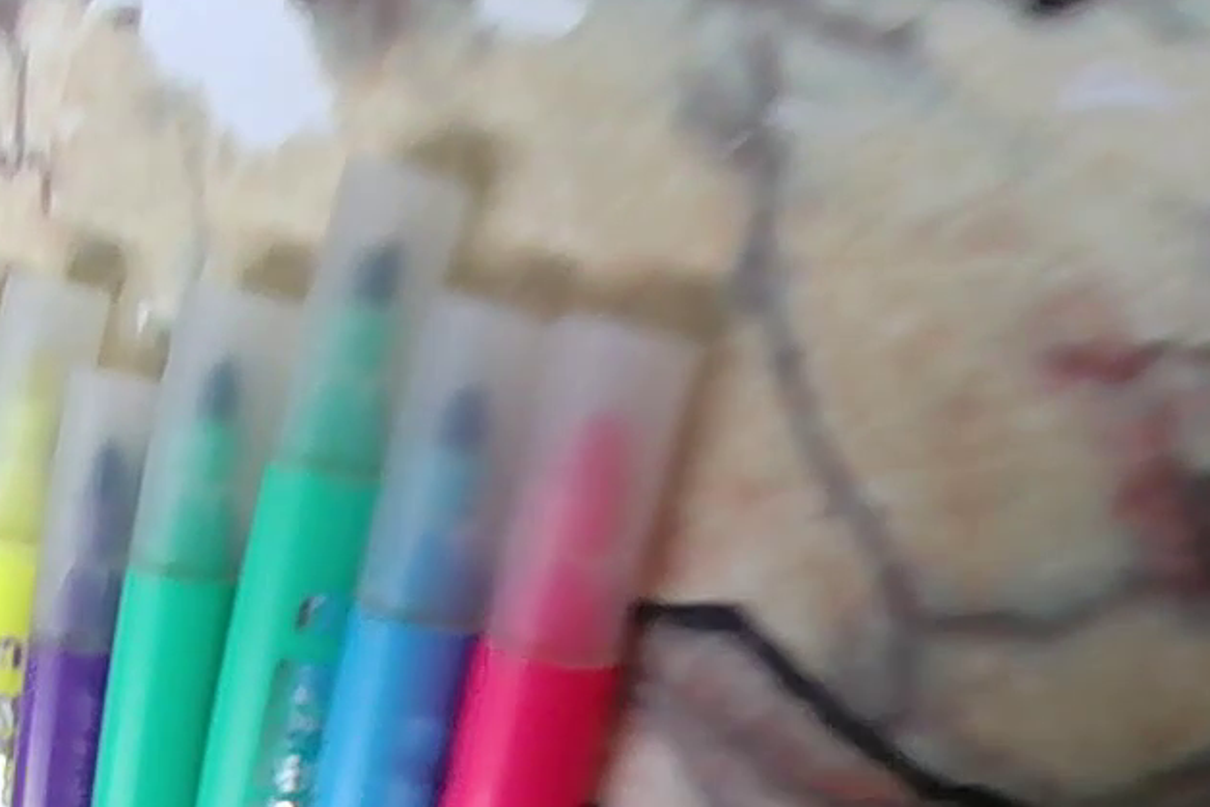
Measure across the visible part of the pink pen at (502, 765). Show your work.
True size: about 1.6 cm
Edge pixels: (449, 753), (590, 786)
Size in pixels = sqrt((590 - 449)^2 + (786 - 753)^2) = 145 px
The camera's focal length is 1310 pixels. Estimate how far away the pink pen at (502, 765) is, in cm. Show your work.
Depth = focal length * true size / size in pixels = 1310 * 1.6 / 145 = 14.5 cm
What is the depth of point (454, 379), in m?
0.139
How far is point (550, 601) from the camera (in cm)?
13.3
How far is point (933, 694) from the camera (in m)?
0.135
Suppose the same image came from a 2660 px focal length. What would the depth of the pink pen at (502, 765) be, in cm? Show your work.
Depth = focal length * true size / size in pixels = 2660 * 1.6 / 145 = 29.4 cm
